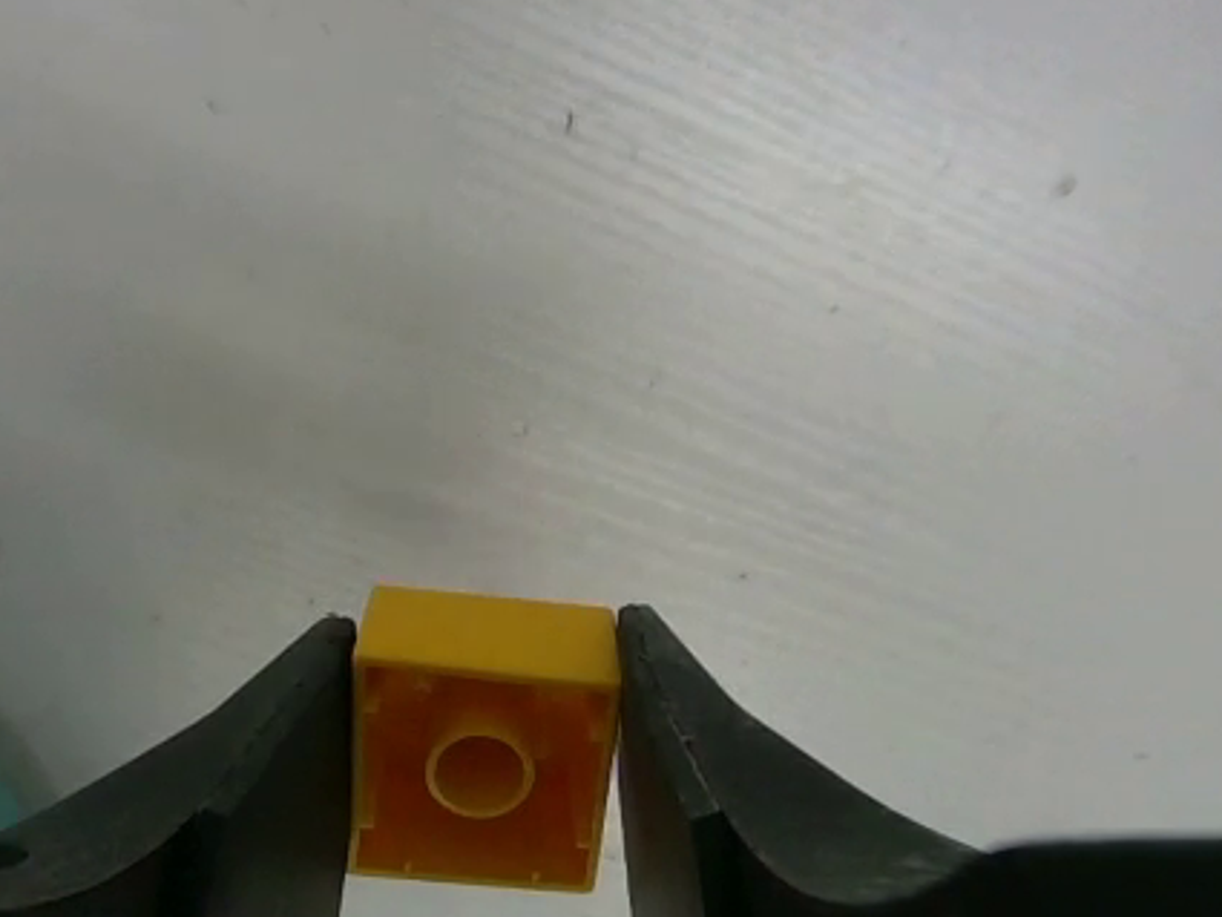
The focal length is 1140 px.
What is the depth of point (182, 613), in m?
0.212
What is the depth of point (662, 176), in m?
0.196
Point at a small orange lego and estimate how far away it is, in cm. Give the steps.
Position in the image: (487, 697)
Edges: (468, 882), (494, 599)
Apparent span = √((494 - 468)² + (882 - 599)²) = 284 px
Actual span ≈ 3.4 cm
Depth = focal length · actual span / apparent span = 1140 · 3.4 / 284 = 13.6 cm
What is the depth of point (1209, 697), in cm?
22.0
